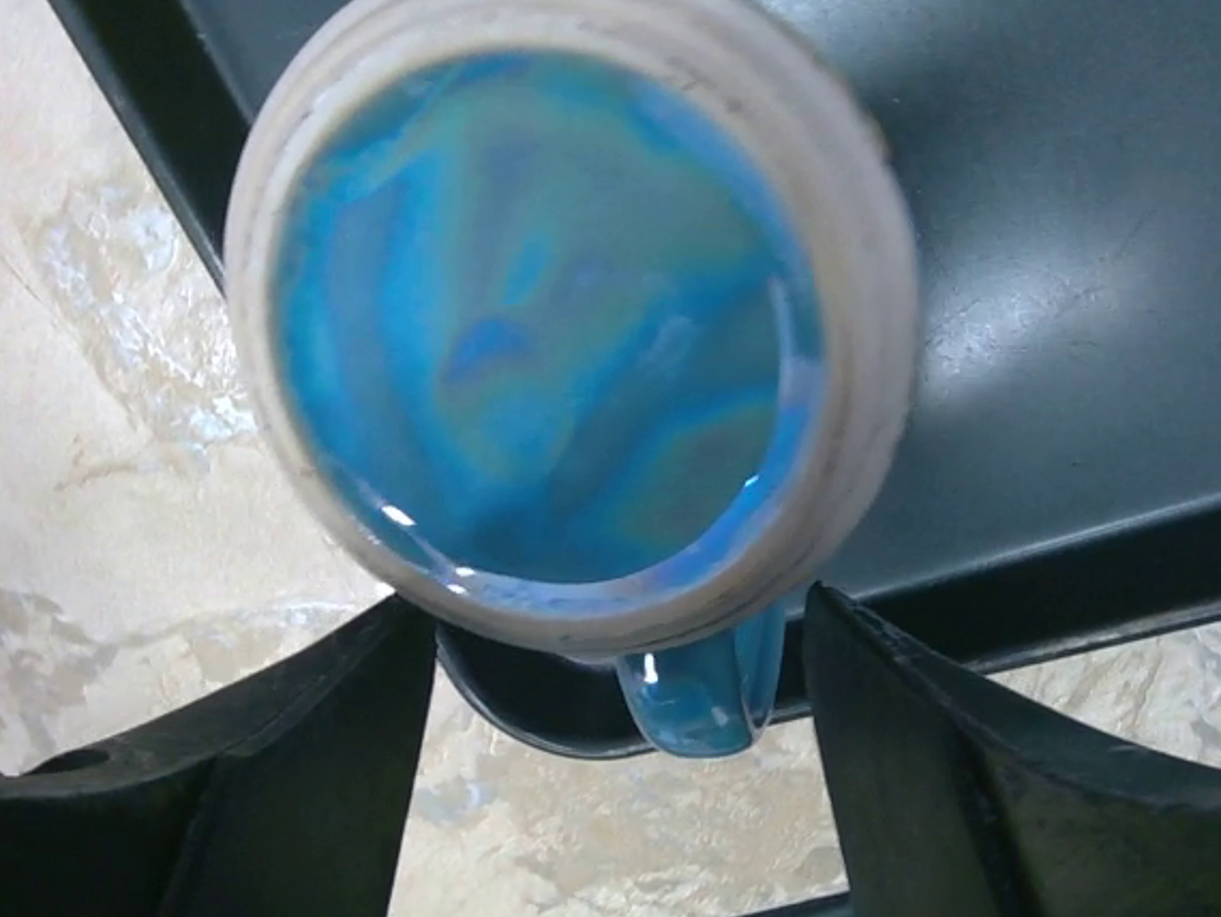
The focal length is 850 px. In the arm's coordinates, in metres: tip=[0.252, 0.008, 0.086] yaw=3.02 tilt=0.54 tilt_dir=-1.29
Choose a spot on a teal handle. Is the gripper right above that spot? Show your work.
Teal handle: pixel (673, 697)
Going straight down, the gripper lands at: (689, 466)
Gap right in the picture ≈ 0.014 m
Gap up in the picture ≈ -0.004 m
Picture right, in the arm's axes = (cos(yaw), sin(yaw)) = (cos(3.02), sin(3.02)) = (-0.993, 0.121)
Picture up, in the arm's axes = (-sin(yaw), cos(yaw)) = (-0.121, -0.993)
Move = gap right * picture right + gap up * picture up = 0.014 * (-0.993, 0.121) + (-0.004) * (-0.121, -0.993) = (-0.013, 0.006) m
New position = tip + move = (0.252, 0.008) + (-0.013, 0.006) = (0.239, 0.014) m
Distance to move = sqrt((-0.013)^2 + 0.006^2) = 0.014 m
Lined up (within 0.02 m)? 0.014 < 0.02, so yes
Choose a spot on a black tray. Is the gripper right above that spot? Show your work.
Black tray: pixel (1091, 129)
Going straight down, the gripper lands at: (689, 466)
Gap right in the picture ≈ 0.082 m
Gap up in the picture ≈ 0.080 m
Picture right, in the arm's axes = (cos(yaw), sin(yaw)) = (cos(3.02), sin(3.02)) = (-0.993, 0.121)
Picture up, in the arm's axes = (-sin(yaw), cos(yaw)) = (-0.121, -0.993)
Move = gap right * picture right + gap up * picture up = 0.082 * (-0.993, 0.121) + 0.080 * (-0.121, -0.993) = (-0.091, -0.070) m
New position = tip + move = (0.252, 0.008) + (-0.091, -0.070) = (0.161, -0.062) m
Distance to move = sqrt((-0.091)^2 + (-0.070)^2) = 0.115 m
Lined up (within 0.02 m)? 0.115 >= 0.02, so no
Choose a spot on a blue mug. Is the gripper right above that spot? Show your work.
Blue mug: pixel (573, 277)
Going straight down, the gripper lands at: (689, 466)
Gap right in the picture ≈ 0.005 m, after correcting for the viewing angle (in raw pixels, the point is left of the landing spot)
Gap up in the picture ≈ 0.061 m
Picture right, in the arm's axes = (cos(yaw), sin(yaw)) = (cos(3.02), sin(3.02)) = (-0.993, 0.121)
Picture up, in the arm's axes = (-sin(yaw), cos(yaw)) = (-0.121, -0.993)
Move = gap right * picture right + gap up * picture up = 0.005 * (-0.993, 0.121) + 0.061 * (-0.121, -0.993) = (-0.012, -0.060) m
New position = tip + move = (0.252, 0.008) + (-0.012, -0.060) = (0.240, -0.052) m
Distance to move = sqrt((-0.012)^2 + (-0.060)^2) = 0.061 m
Lined up (within 0.02 m)? 0.061 >= 0.02, so no
